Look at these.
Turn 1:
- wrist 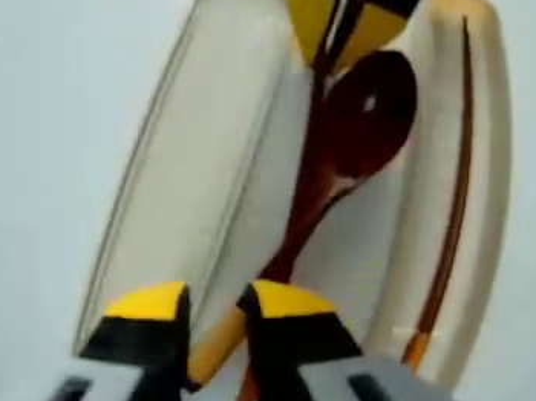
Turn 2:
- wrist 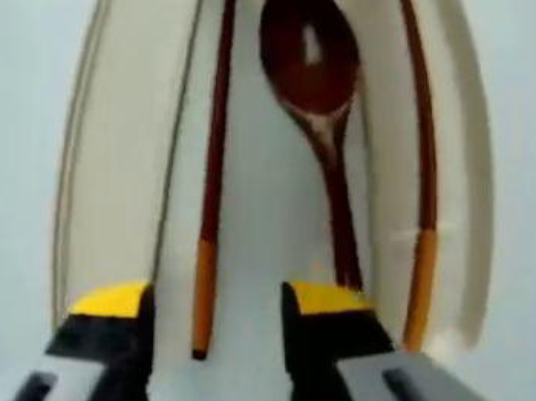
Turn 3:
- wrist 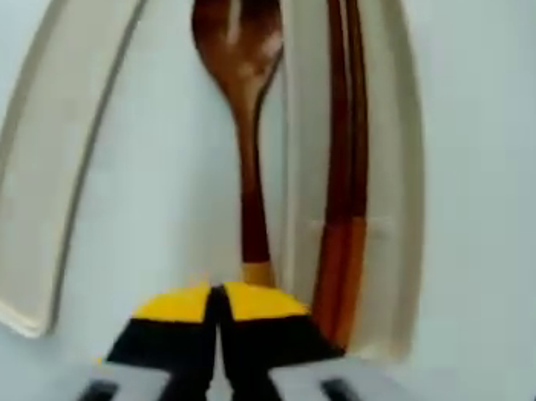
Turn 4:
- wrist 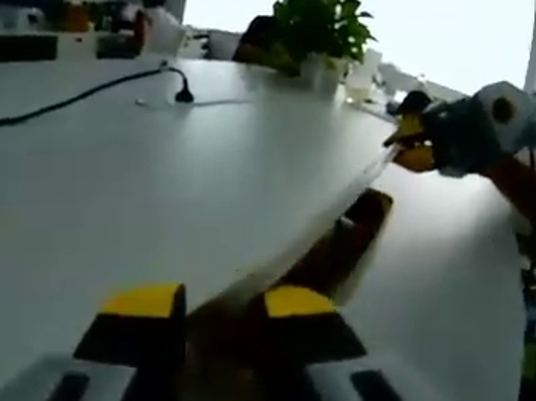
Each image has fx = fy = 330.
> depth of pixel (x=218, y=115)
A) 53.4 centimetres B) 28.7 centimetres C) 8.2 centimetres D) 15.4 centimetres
A
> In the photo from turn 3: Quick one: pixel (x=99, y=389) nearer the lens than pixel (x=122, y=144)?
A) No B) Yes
B
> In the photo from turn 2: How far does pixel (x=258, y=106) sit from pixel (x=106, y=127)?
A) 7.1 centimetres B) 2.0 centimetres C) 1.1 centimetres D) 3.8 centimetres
A
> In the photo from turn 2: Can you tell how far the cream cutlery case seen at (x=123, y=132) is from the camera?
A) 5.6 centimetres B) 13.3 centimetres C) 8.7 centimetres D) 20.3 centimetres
B
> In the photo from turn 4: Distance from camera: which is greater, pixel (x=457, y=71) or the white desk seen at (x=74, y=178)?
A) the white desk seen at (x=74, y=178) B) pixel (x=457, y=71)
B
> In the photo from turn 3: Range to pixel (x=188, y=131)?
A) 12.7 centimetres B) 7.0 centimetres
A
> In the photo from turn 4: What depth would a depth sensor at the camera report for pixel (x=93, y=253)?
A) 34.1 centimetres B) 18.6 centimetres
B
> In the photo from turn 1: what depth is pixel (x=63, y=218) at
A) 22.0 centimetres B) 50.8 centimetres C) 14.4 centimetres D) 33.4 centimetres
C
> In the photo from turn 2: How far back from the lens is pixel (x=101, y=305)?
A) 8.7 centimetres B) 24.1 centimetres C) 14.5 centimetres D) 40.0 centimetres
A
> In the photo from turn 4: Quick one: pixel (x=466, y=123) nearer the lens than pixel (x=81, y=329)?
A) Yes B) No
B
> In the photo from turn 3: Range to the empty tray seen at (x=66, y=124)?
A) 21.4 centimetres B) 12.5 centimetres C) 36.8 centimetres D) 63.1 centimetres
B
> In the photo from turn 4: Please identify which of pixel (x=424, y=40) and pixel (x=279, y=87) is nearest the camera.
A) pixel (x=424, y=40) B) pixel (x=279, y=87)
B
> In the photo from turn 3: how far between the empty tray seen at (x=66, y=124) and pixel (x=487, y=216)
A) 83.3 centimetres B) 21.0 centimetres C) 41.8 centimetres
B
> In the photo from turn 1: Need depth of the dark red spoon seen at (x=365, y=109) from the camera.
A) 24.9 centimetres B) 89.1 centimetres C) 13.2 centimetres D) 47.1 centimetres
C
